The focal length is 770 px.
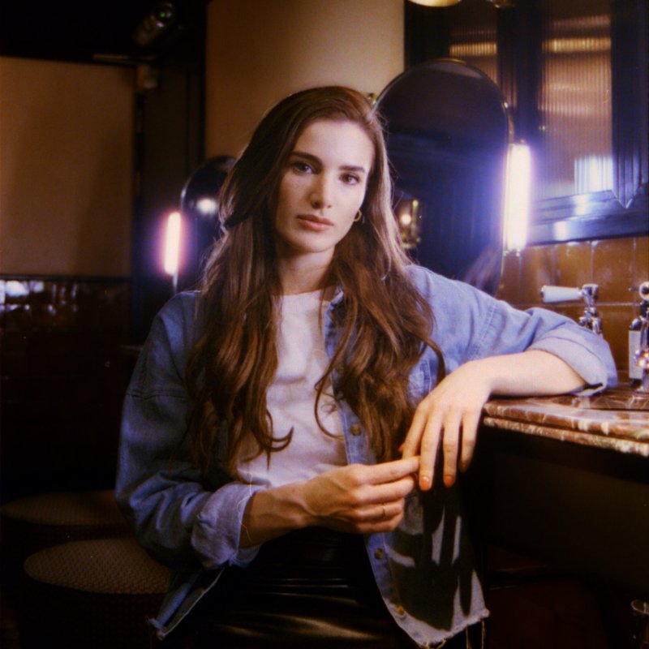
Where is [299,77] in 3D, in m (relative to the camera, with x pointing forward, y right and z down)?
(1.67, -0.05, -0.54)

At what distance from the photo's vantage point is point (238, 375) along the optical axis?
1173mm

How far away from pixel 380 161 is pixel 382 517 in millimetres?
585

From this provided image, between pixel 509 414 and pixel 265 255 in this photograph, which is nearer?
pixel 509 414

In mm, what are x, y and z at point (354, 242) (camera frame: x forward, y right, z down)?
(1297, 52, -138)

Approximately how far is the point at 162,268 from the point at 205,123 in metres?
0.89

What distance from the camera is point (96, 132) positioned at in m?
3.12

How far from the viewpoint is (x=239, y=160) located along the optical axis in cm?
128

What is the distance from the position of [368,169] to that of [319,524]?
575mm

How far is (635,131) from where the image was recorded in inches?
68.2

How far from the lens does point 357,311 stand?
1229mm

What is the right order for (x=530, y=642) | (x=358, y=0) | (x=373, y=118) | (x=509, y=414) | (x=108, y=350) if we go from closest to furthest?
(x=509, y=414), (x=373, y=118), (x=358, y=0), (x=530, y=642), (x=108, y=350)

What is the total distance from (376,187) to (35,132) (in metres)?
1.37

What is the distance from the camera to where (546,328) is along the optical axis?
122cm

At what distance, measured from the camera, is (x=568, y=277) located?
192cm

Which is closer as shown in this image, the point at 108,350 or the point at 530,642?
the point at 530,642

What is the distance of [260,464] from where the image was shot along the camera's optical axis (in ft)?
3.76

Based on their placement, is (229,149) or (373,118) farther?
(229,149)

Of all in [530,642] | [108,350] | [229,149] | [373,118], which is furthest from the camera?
[108,350]

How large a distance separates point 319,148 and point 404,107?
608 millimetres

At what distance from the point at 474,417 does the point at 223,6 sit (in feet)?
5.41

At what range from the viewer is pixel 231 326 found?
1.22 metres

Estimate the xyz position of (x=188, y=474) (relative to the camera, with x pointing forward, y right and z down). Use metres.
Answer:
(1.15, -0.20, 0.23)
